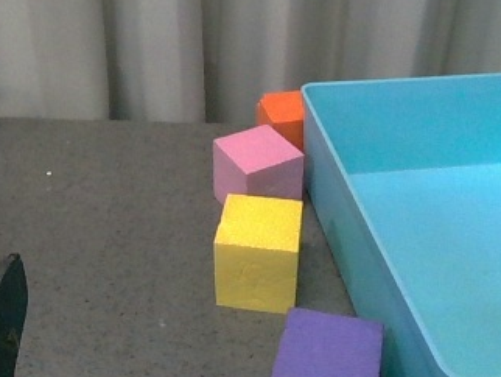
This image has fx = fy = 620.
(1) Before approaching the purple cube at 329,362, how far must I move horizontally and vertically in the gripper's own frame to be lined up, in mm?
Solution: Right 53 millimetres, down 211 millimetres.
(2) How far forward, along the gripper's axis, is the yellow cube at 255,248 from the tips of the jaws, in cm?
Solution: 24.7 centimetres.
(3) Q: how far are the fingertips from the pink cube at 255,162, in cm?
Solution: 41.1 centimetres.
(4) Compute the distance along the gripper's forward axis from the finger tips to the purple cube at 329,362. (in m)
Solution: 0.156 metres.
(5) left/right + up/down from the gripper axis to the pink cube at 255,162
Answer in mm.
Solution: Right 23 millimetres, down 208 millimetres.
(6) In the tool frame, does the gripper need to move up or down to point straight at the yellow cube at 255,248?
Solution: Down.
